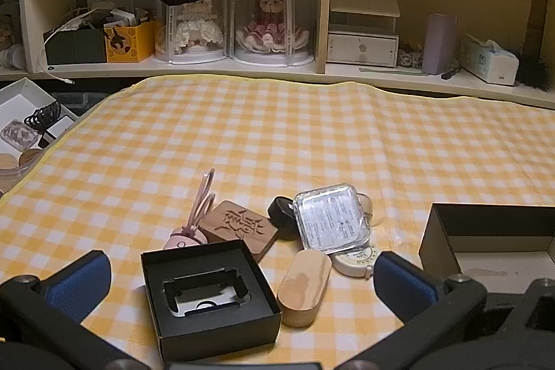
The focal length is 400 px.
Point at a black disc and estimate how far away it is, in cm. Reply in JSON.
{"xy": [282, 210], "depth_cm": 43.1}
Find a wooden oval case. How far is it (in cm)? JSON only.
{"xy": [304, 288], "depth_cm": 34.3}
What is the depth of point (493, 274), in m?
0.364
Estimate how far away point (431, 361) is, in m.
0.058
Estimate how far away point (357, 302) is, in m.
0.353
